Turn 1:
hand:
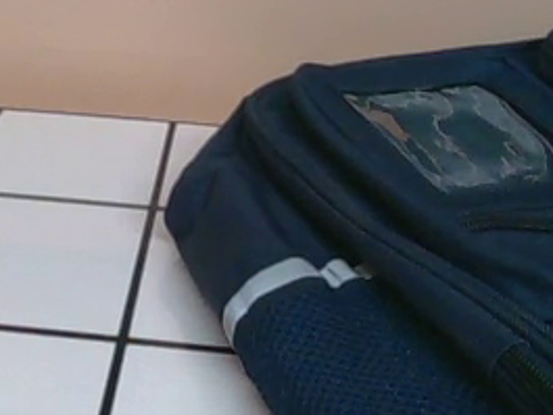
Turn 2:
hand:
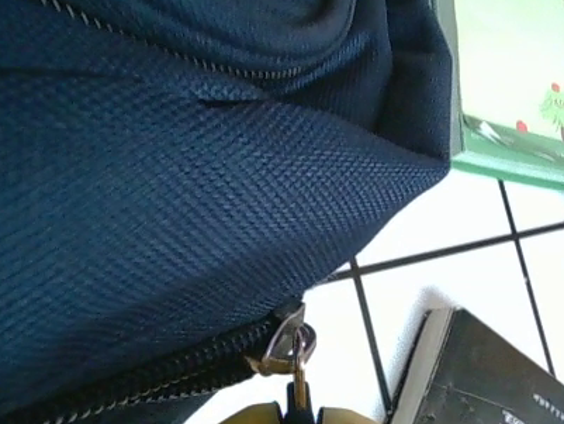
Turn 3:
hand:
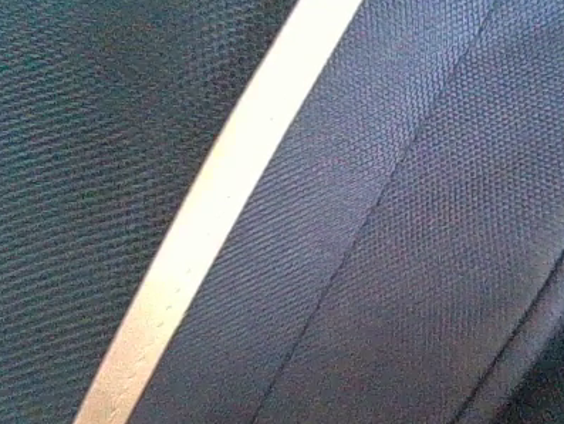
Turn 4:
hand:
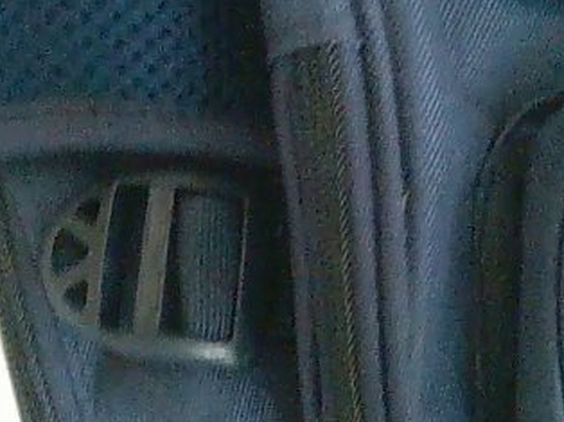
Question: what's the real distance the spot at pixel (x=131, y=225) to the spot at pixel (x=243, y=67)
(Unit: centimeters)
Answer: 3.2 cm

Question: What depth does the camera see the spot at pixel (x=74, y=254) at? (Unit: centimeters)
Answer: 11.6 cm

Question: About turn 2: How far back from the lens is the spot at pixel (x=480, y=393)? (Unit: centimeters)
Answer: 22.0 cm

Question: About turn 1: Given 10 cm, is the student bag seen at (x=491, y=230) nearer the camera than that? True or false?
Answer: false

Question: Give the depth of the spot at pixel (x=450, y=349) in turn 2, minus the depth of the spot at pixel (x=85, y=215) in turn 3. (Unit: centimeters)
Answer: 10.1 cm

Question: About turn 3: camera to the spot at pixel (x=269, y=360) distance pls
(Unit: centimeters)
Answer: 10.1 cm

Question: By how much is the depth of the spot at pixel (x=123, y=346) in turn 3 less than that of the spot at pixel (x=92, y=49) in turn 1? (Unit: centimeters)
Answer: 36.0 cm

